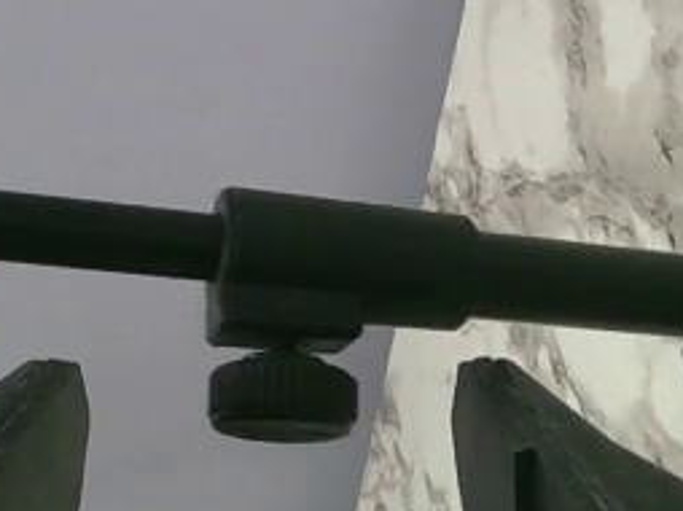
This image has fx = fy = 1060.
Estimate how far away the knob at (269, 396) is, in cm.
15.4
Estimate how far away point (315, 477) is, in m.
0.631
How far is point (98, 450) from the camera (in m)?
0.602
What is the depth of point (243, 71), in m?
0.551
